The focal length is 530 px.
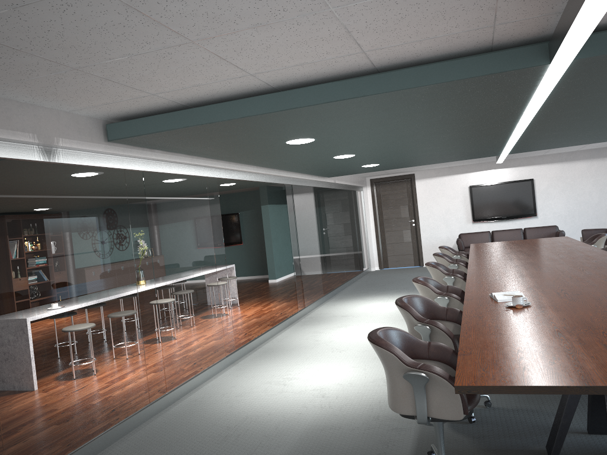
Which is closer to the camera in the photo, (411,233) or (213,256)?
(213,256)

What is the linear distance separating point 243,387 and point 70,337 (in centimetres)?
165

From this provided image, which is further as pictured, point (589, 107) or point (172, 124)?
point (589, 107)

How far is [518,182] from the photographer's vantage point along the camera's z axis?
442 inches

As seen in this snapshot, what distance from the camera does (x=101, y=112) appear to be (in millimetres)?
3414

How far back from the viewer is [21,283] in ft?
9.73

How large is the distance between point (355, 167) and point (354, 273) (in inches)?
144

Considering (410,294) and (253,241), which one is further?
(253,241)

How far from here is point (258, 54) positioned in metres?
2.58

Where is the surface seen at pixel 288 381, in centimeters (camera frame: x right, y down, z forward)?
(-13, 132, 448)

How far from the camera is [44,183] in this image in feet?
10.5

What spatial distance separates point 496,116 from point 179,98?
8.35 feet

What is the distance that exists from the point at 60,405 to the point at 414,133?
351 cm

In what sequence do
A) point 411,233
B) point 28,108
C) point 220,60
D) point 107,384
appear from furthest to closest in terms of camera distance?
point 411,233
point 107,384
point 28,108
point 220,60

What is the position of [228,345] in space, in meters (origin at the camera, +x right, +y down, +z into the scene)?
(-0.75, 1.19, 5.27)

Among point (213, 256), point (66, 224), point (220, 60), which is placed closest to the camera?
point (220, 60)

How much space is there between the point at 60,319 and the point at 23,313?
0.92 ft

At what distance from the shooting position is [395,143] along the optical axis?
534 cm

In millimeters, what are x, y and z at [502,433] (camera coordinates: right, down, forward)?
(1160, 1202, 3067)

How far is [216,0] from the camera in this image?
75.8 inches

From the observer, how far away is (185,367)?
14.7 feet

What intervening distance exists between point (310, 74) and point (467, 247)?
869 cm

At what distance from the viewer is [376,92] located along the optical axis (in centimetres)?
302
